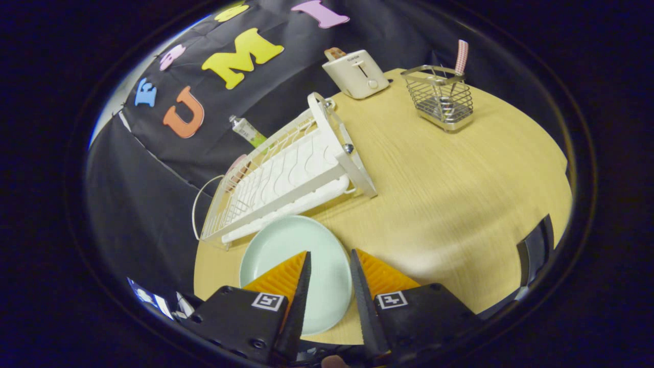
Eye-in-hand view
### Which is the more faraway one, the plate near (326,273) or the wooden table near (459,194)?
The plate

### Distance between the white dish rack near (290,179) and the toaster near (357,74) please
(in cm)
About 36.0 cm

### Please estimate how far the wooden table near (459,194) lies from the plate near (326,273). (in cm)
About 18.3 cm

### If you measured from the camera, would the toaster near (357,74) or pixel (201,217) be closer?
The toaster near (357,74)

### Depth to the white dish rack near (290,179), please. (in cm)
About 34.1 cm

### What depth would a depth sensor at the camera report for pixel (245,245), in cm?
About 30.4 cm

### Of the two, pixel (235,279) and pixel (288,296), which one is farther back?
Pixel (235,279)

### If you measured straight from pixel (421,220) to pixel (337,153) with a ruler, what would you get, in cm?
About 11.7 cm

